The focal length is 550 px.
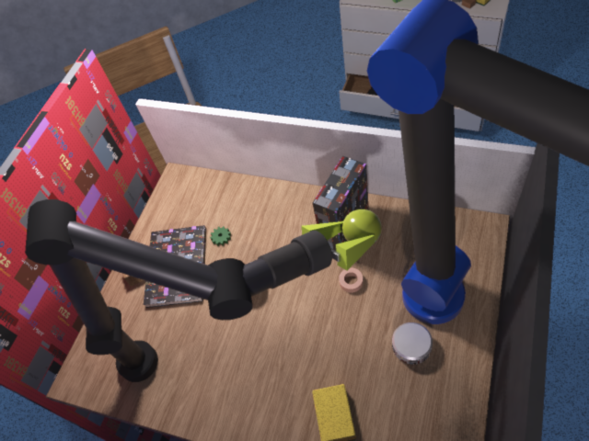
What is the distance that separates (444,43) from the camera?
2.283 feet

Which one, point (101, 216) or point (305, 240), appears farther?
point (101, 216)

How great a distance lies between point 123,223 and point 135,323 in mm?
346

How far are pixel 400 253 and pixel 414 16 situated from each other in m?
0.72

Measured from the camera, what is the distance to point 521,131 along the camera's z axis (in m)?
0.69

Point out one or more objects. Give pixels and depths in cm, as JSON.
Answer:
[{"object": "sponge", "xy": [333, 413], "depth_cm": 112.6}, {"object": "box", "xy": [341, 195], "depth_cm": 122.4}, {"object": "gear", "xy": [223, 234], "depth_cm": 143.4}]

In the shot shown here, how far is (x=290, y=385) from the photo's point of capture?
1205 millimetres

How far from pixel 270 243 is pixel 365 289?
275 millimetres

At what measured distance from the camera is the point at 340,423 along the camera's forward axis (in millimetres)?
1114

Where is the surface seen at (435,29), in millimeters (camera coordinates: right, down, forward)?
(178, -241, 700)

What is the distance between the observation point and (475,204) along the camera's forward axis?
1371 mm

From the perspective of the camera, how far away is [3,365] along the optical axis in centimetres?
121.4

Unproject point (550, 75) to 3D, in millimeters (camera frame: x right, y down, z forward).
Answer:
(311, -176, 672)

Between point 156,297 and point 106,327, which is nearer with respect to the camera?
point 106,327

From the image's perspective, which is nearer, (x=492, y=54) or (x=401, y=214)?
(x=492, y=54)

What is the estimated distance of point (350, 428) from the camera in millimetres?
1106

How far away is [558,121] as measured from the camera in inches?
25.63

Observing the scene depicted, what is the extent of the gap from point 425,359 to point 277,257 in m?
0.48
